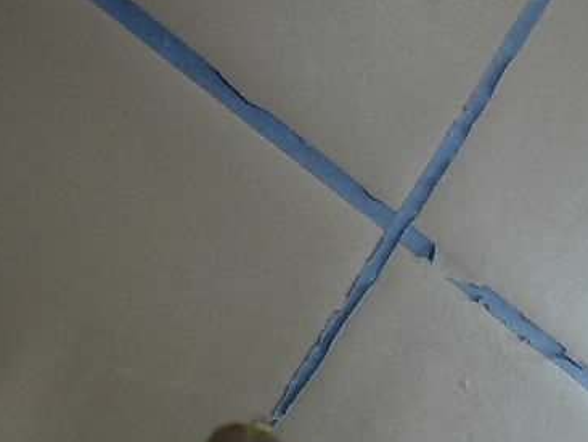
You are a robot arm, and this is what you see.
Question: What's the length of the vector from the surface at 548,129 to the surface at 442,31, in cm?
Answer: 7.7

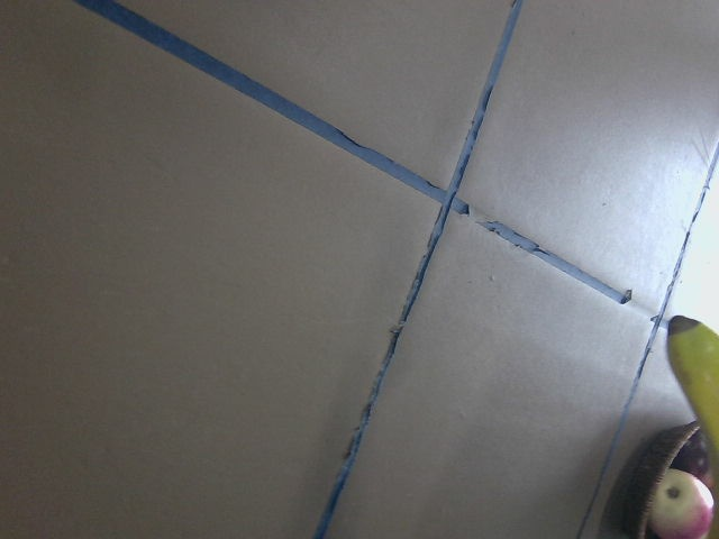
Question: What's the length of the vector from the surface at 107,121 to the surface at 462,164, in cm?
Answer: 25.5

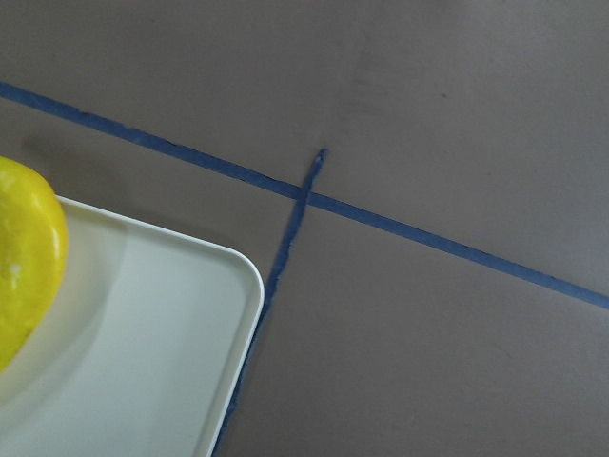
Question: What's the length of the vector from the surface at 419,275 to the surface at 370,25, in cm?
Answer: 19.6

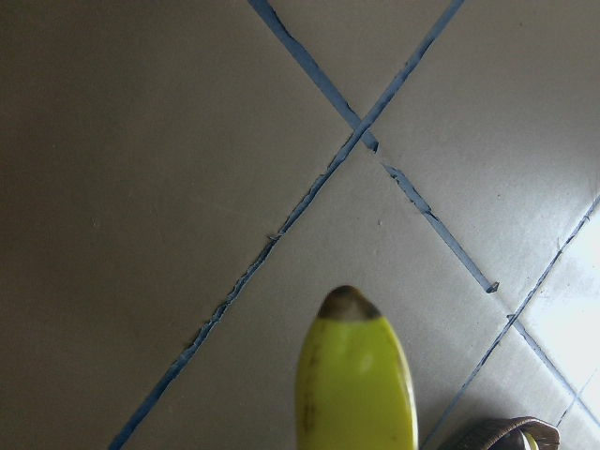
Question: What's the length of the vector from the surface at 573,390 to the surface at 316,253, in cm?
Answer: 71.9

